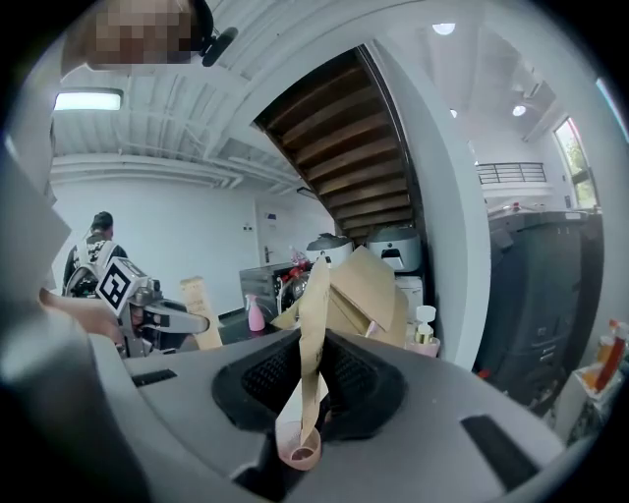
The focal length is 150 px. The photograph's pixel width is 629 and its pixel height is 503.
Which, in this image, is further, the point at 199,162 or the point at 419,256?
the point at 199,162

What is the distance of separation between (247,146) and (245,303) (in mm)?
2130

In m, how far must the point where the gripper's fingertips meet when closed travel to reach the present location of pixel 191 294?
0.220

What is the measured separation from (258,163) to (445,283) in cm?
265.9

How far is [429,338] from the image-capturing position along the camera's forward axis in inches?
9.13

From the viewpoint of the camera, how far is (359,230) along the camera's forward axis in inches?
101.73

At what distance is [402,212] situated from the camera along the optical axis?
2.056 meters

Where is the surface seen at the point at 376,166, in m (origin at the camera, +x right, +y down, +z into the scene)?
(0.760, -1.075, 1.604)

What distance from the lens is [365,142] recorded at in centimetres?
139.5

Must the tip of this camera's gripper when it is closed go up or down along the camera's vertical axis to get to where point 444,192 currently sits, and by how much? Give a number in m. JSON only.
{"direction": "up", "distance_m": 0.379}

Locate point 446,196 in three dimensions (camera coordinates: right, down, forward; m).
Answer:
(0.674, -0.290, 0.588)

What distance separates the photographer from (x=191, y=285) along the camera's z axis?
0.659 ft

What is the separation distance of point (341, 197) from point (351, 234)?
0.763 m

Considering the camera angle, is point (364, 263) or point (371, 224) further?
point (371, 224)

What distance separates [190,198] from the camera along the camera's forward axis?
185.2cm

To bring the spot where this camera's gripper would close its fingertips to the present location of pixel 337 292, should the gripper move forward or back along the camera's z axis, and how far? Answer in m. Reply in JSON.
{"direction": "forward", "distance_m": 0.359}

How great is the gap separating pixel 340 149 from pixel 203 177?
211.6 cm

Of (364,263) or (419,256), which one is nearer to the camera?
(364,263)

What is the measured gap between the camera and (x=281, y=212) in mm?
3231

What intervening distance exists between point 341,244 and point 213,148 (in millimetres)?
1999

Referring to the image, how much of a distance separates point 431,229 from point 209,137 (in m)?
2.899

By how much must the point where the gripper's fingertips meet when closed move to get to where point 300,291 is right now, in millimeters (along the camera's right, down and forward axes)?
(-90, 190, 825)

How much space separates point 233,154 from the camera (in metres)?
1.818

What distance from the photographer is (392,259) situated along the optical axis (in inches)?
50.63

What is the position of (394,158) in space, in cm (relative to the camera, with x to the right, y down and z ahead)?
(94.4, -113.1, 147.0)

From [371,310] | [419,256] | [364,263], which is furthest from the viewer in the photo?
[419,256]

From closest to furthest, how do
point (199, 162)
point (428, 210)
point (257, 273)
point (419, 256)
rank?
point (257, 273), point (419, 256), point (428, 210), point (199, 162)
